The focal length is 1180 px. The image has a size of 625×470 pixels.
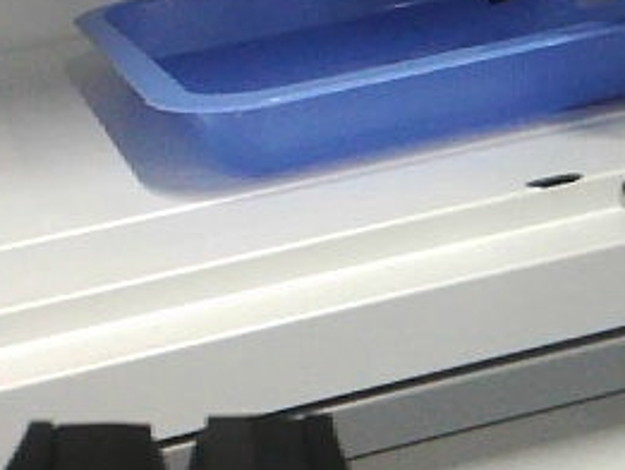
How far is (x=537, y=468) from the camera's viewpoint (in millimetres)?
342

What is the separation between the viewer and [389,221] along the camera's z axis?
33.3 centimetres

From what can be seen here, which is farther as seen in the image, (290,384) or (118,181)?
(118,181)

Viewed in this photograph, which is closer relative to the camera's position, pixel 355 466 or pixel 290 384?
pixel 290 384

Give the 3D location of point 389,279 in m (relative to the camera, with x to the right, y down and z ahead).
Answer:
(0.020, 0.012, 0.317)

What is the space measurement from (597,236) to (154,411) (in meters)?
0.128

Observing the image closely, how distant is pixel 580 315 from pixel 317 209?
7.9 centimetres

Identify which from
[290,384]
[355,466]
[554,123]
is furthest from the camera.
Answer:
[554,123]

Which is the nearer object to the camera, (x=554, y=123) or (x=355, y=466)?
(x=355, y=466)

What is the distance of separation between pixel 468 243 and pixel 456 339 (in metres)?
0.032

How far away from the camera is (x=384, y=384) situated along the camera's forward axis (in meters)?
0.313

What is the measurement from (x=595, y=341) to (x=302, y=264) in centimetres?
8.1

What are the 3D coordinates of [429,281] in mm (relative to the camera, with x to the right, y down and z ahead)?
(30, 12, 312)

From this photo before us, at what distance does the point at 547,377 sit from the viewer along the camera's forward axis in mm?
327

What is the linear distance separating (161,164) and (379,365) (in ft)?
0.462

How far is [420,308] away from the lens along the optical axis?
30.9cm

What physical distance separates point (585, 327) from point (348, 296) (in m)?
0.065

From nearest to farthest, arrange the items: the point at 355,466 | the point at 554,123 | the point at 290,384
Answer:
1. the point at 290,384
2. the point at 355,466
3. the point at 554,123

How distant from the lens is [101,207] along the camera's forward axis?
15.04 inches

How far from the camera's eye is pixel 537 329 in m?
0.321

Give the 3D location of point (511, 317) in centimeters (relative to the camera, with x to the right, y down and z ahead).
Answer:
(5.1, 2.1, 31.8)

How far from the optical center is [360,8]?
0.616m

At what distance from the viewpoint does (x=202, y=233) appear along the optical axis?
1.129 ft
